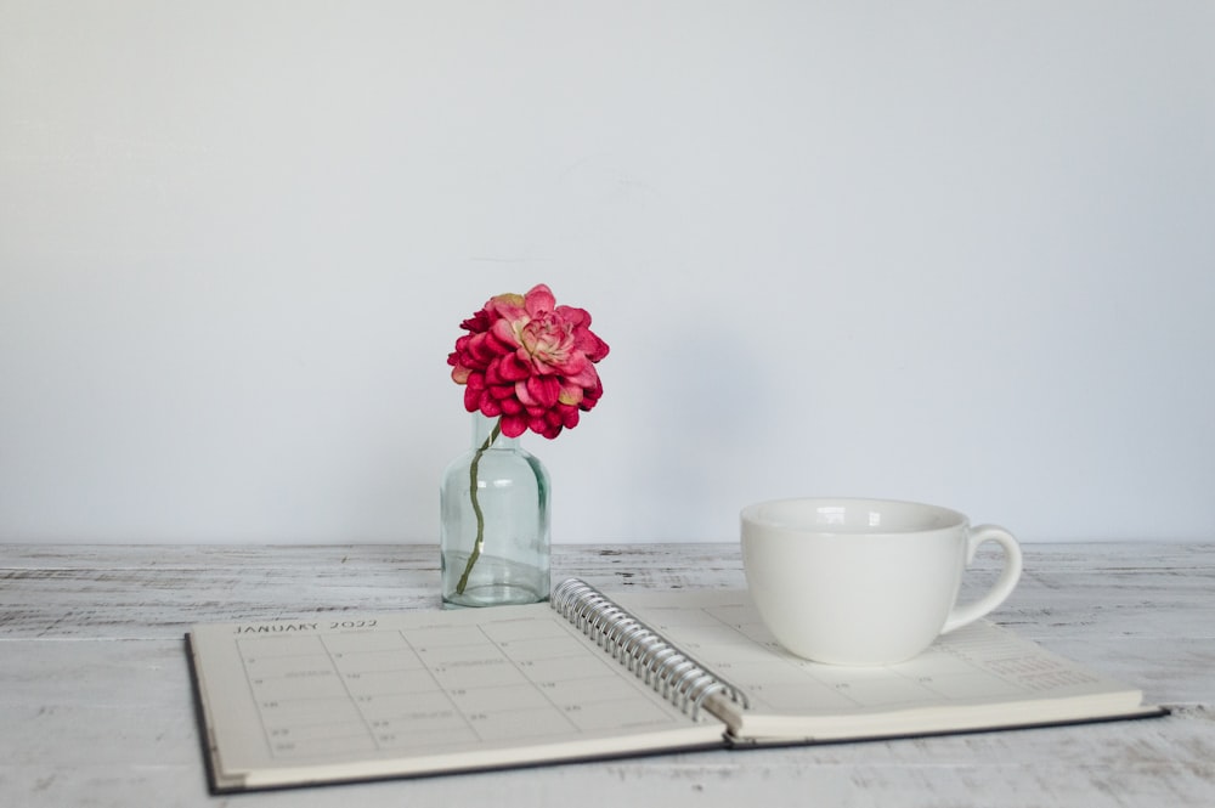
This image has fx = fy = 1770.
[request] If you measured the open planner seen at column 588, row 689 with a tape, what would you get along its longest side?
[reply] I make the open planner seen at column 588, row 689 about 365 mm.
[request] i wonder if the clear glass bottle vase seen at column 495, row 523 is wider than 20 mm
(yes/no)
[reply] Yes
[request] How wide must the gripper open to fit around the spiral binding seen at column 640, row 649?
[reply] Somewhere near 18 mm.
[request] Could you work out the distance between the spiral binding seen at column 640, row 649 and the white ceramic cup seen at column 865, row 576?
[reply] Roughly 96 mm in a straight line.
[request] I'm curious how long the clear glass bottle vase seen at column 495, row 523 is.
[reply] My estimate is 91 mm.
[request] Can you estimate how long the white ceramic cup seen at column 865, row 576 is?
[reply] Roughly 109 mm.
[request] Compute the real length of the cup rim seen at column 853, row 502.
[reply] Roughly 95 mm.
